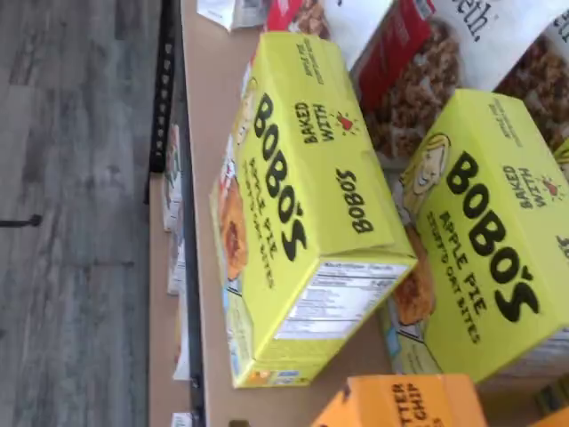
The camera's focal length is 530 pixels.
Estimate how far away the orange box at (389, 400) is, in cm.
19.4
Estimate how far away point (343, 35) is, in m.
0.355
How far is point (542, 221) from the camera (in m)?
0.268
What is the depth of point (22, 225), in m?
1.183
